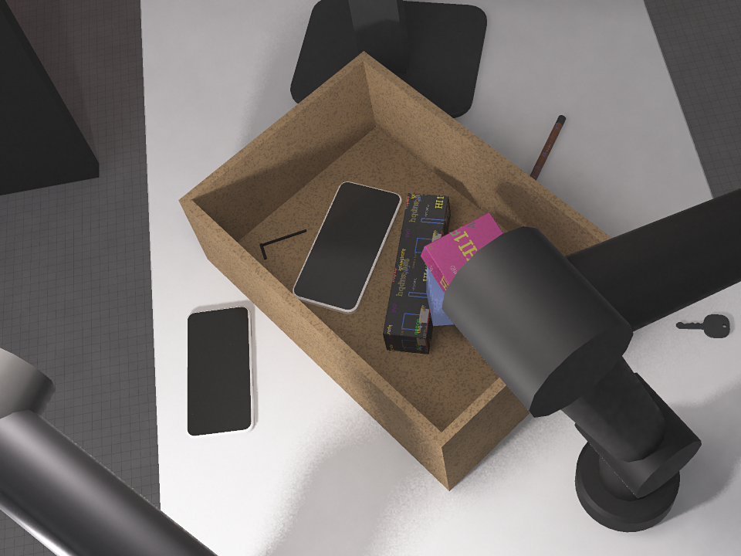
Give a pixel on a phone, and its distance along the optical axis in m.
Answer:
[347,247], 1.199 m

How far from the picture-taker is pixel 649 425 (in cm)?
82.8

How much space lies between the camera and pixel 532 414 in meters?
0.59

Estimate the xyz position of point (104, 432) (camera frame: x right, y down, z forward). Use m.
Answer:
(-0.524, 0.303, 2.171)

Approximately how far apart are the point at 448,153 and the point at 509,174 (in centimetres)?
10.2

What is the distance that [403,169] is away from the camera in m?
1.25

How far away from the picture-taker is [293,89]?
131.8 centimetres

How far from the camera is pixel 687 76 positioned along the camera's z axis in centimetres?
242.2

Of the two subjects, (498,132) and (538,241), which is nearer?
(538,241)

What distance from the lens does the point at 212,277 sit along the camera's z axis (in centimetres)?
121.5

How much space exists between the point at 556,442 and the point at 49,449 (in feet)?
2.04

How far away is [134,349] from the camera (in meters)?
2.25

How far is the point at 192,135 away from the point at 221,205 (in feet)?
0.61

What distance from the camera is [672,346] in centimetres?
111.0

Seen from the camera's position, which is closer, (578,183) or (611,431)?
(611,431)

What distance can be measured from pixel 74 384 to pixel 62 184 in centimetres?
50.4

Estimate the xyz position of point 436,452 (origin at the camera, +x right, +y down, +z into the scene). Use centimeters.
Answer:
(5.9, 15.6, 98.9)

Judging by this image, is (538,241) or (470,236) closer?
(538,241)
